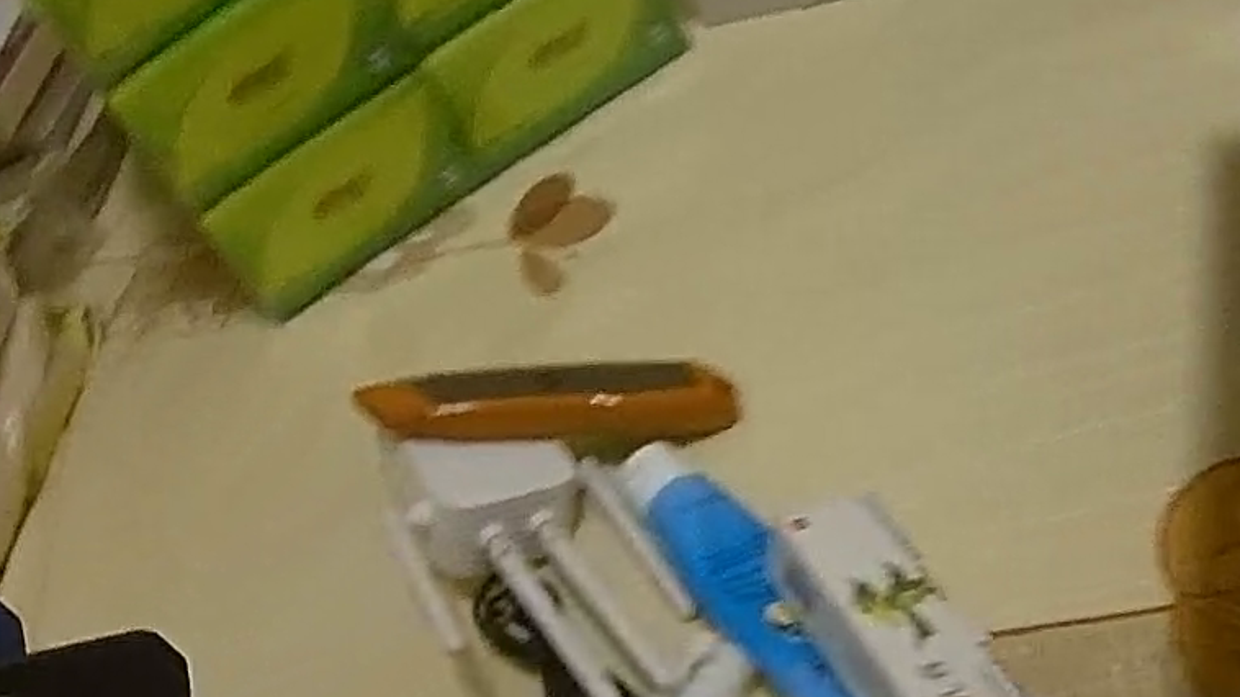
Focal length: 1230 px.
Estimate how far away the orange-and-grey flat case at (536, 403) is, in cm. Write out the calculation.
Physical size ≈ 14.8 cm
Edges: (355, 403), (738, 403)
Apparent size = 738 - 355 = 383 px
Depth = focal length × physical size / apparent size = 1230 × 14.8 / 383 = 47.5 cm
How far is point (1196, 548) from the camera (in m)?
0.389
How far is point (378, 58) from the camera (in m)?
0.557
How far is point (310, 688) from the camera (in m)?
0.472
